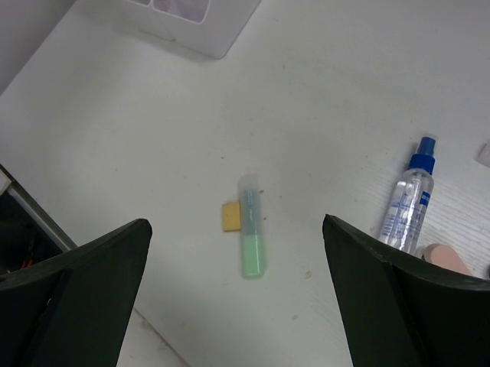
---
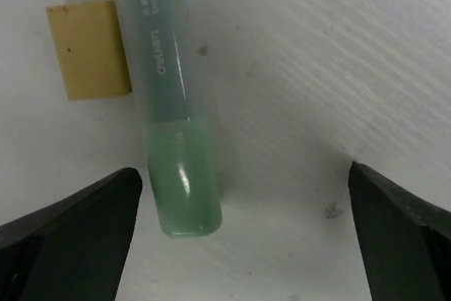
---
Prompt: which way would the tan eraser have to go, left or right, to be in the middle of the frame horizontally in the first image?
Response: left

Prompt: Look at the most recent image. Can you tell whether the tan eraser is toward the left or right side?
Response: left

